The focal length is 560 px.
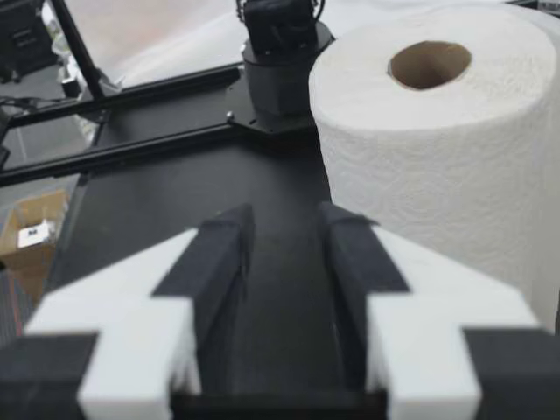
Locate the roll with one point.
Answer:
(437,149)

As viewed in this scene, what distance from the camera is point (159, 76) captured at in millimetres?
1009

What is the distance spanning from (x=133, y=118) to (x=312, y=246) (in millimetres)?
461

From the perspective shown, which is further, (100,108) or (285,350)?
(100,108)

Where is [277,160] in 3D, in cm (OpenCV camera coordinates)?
(0.1, -7.7, 74.1)

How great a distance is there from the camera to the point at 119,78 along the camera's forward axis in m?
1.033

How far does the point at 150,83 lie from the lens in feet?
3.215

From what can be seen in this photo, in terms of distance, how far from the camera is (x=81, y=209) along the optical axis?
73.7 cm

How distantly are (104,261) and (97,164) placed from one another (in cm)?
22.5

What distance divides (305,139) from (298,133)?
1.4 cm

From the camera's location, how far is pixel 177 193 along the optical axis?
0.725m

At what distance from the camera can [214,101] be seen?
2.979 ft

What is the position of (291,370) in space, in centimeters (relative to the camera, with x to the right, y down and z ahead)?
(1.3, 13.3, 48.5)

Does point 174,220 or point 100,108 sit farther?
point 100,108

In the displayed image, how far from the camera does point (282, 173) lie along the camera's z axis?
2.349ft

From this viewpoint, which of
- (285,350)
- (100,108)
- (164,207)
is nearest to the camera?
(285,350)

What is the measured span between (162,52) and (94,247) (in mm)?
533

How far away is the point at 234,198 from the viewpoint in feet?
2.273
